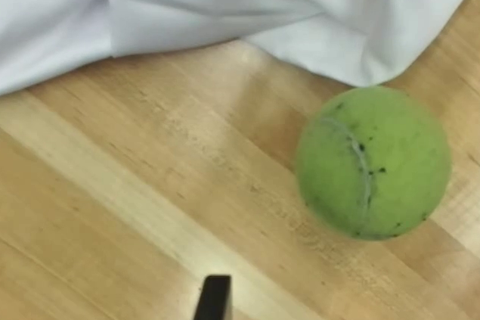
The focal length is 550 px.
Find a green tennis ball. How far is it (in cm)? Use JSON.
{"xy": [374, 164], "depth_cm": 20.2}
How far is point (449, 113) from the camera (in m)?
0.258
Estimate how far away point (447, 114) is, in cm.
25.8
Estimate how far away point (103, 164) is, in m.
0.289
